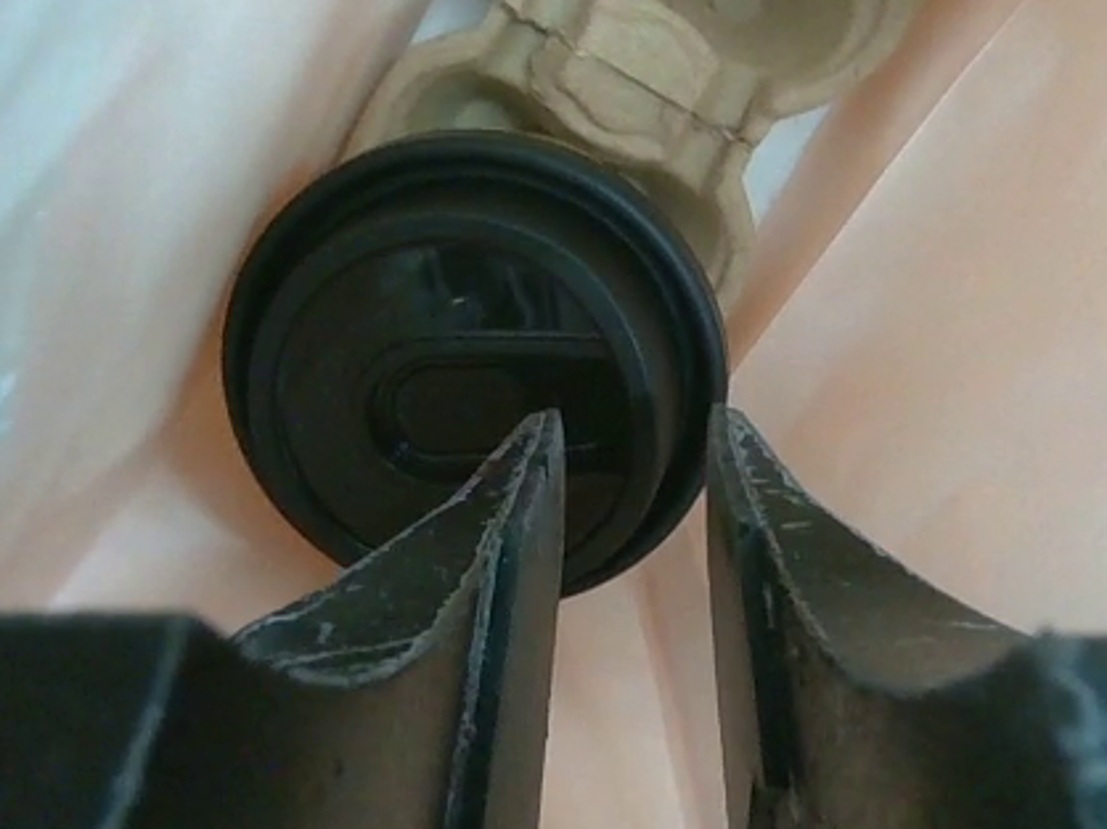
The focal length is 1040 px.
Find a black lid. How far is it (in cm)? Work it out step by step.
Pixel: (456, 284)
Edges: (229, 323), (723, 387)
Size in the image = sqrt((723 - 229)^2 + (387 - 323)^2) = 498 px
Physical size: about 8.6 cm
Depth = focal length * physical size / size in the image = 1040 * 8.6 / 498 = 18.0 cm
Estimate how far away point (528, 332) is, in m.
0.17
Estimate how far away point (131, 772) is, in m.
0.03
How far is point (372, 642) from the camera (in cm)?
7.2
